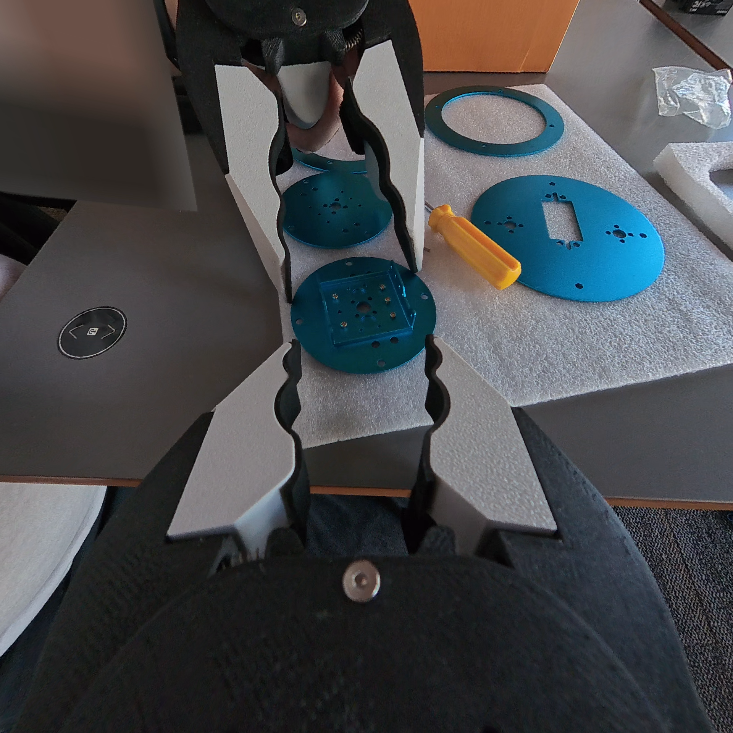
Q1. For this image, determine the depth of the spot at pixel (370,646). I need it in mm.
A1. About 43 mm.

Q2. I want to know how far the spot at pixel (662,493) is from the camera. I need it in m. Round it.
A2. About 0.13 m.

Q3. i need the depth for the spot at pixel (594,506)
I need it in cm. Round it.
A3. About 7 cm.

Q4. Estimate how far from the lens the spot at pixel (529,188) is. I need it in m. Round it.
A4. About 0.22 m.

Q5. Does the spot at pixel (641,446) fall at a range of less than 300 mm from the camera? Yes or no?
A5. Yes.

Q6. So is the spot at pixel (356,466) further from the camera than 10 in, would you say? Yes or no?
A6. No.

